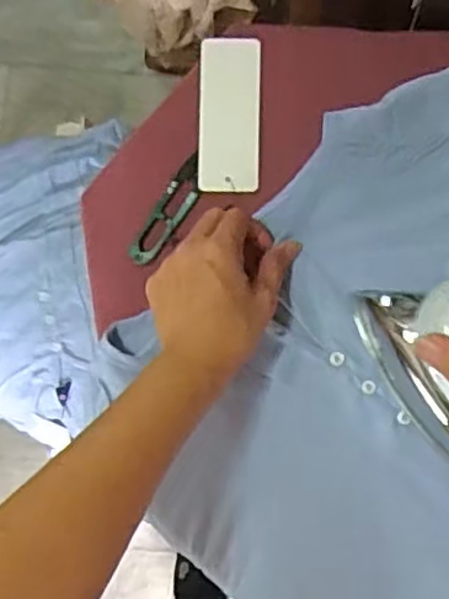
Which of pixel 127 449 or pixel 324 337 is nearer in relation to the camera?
pixel 127 449

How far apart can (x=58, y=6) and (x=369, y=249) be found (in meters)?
1.258

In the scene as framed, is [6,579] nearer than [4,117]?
Yes

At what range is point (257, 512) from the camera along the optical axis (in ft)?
1.732

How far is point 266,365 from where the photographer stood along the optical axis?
54.0 centimetres

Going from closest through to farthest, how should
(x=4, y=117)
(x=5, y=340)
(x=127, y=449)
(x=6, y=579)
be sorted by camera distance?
(x=6, y=579) < (x=127, y=449) < (x=5, y=340) < (x=4, y=117)

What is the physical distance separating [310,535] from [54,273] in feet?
1.514

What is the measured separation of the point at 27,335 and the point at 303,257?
16.41 inches

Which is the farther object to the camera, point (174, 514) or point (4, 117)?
point (4, 117)

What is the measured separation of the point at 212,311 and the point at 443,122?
22.7 centimetres

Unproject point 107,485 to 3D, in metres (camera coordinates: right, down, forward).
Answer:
(-0.065, 0.103, 0.404)

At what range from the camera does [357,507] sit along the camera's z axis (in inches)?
20.20

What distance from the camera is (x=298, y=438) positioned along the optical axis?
0.530 metres

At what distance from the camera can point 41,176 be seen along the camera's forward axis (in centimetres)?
88.3

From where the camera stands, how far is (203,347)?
1.549 feet

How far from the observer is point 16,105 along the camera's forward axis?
144.7cm

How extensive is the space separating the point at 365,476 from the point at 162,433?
16.7 cm

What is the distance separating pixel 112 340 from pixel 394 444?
0.729ft

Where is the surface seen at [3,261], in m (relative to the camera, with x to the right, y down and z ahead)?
(-0.254, -0.042, 0.872)

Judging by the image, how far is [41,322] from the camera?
2.779 ft

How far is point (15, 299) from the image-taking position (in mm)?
862

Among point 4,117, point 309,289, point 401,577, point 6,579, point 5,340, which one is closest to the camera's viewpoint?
point 6,579

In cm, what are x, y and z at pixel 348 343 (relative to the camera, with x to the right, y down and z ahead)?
(9.2, 3.3, 53.5)
